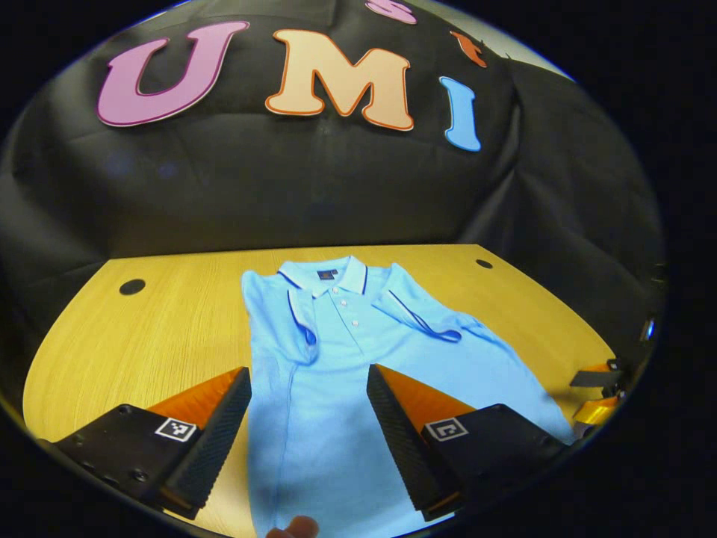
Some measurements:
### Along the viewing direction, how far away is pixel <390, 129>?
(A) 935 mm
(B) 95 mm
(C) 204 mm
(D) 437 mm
D

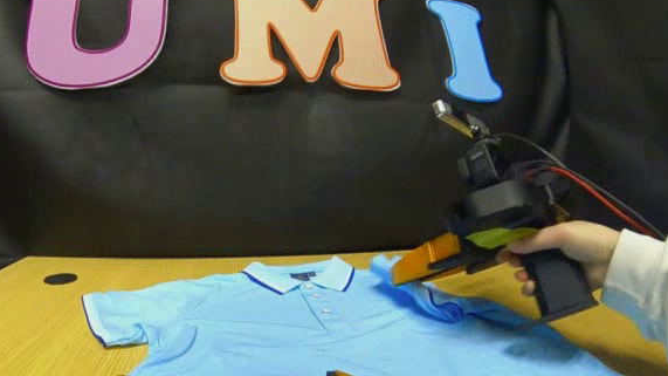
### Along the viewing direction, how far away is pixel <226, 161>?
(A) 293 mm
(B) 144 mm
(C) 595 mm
C

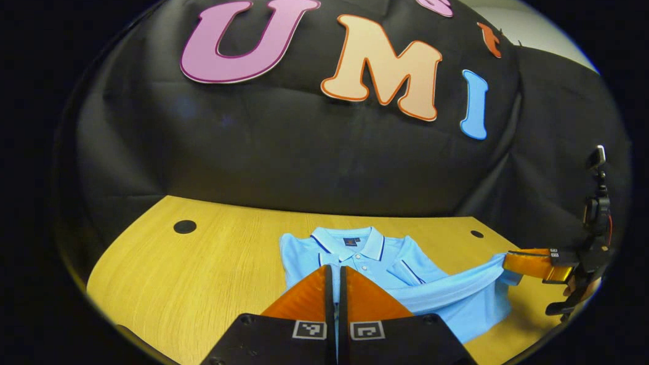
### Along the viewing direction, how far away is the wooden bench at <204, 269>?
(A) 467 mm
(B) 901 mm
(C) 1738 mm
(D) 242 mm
D

